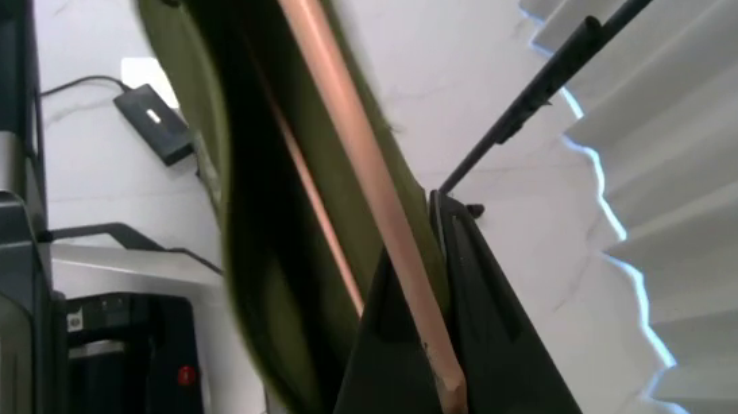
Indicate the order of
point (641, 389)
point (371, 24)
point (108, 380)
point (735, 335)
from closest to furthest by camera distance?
1. point (108, 380)
2. point (735, 335)
3. point (641, 389)
4. point (371, 24)

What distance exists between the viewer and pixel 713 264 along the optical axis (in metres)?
1.043

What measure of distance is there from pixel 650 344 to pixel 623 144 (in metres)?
0.606

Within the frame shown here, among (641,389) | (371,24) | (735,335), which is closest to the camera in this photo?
(735,335)

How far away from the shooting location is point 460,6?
5.070ft

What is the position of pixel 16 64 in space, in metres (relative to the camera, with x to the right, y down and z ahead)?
(-0.285, -0.116, 0.365)

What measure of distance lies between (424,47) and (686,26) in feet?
2.385

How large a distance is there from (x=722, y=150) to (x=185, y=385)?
1.272 meters

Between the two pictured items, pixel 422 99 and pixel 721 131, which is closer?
pixel 721 131

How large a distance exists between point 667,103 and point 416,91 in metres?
0.706

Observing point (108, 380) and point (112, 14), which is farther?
point (112, 14)

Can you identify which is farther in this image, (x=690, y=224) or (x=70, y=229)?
(x=690, y=224)

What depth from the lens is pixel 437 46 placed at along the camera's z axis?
1.452 meters

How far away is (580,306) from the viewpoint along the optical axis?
122.2cm

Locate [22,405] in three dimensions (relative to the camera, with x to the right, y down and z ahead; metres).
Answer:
(-0.228, 0.131, 0.289)

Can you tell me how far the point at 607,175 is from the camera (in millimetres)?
1368

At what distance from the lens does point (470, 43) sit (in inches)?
58.64

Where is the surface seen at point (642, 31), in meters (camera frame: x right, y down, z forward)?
(0.770, -0.494, 1.182)

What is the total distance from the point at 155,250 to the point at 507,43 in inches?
51.99

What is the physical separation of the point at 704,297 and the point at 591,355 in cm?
32.6

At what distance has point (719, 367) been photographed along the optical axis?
103.3cm

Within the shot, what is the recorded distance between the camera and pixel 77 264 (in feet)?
2.462

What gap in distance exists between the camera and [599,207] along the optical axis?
1.367 metres
